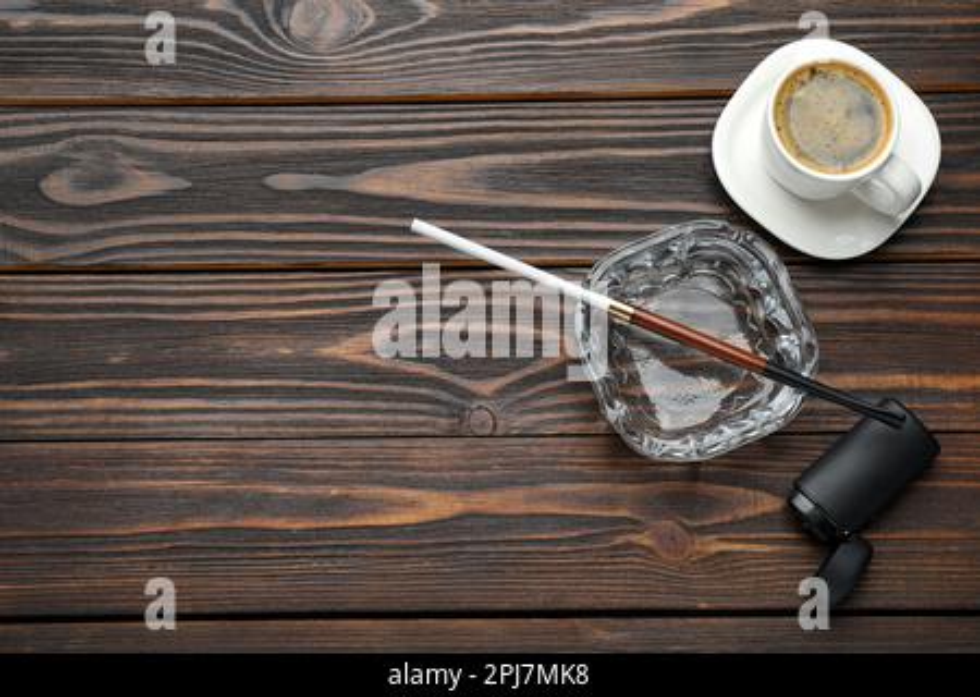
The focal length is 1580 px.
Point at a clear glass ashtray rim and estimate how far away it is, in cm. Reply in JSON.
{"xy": [737, 419], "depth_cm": 76.8}
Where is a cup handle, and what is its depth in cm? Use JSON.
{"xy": [891, 188], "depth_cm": 72.4}
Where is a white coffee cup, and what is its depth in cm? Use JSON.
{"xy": [861, 181], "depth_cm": 72.4}
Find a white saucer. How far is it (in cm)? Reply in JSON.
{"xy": [802, 214], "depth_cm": 75.2}
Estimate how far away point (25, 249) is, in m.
0.78
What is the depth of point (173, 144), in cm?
78.3
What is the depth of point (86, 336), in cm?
77.6
